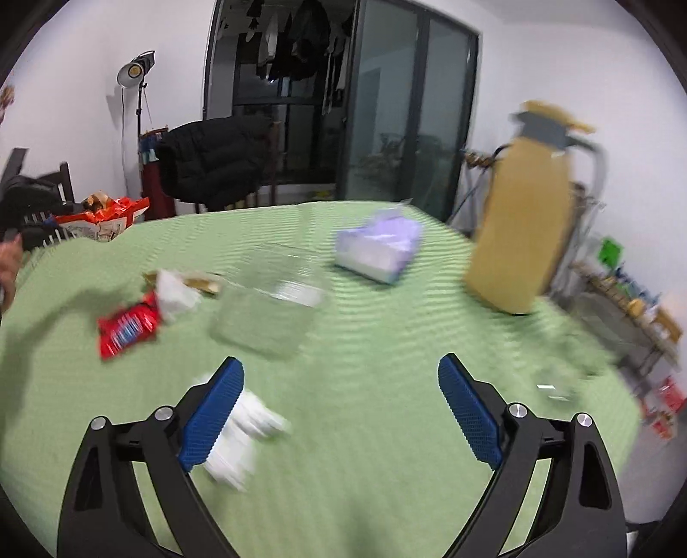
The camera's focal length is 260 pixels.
Need depth of the surface at (350, 148) from the camera. (Unit: m) 1.91 m
The surface at (348, 115) vs the surface at (409, 414): how much deeper into the scene is the first (m)? 1.52 m
Please compare the surface at (205, 97) and the surface at (456, 91) and say which is nearer to the camera. the surface at (205, 97)
How far off is the surface at (326, 74) from whoever took this picture (m)? 2.39 m
If I'm looking through this camera, how far away is the surface at (447, 498) (m)? 0.14 m
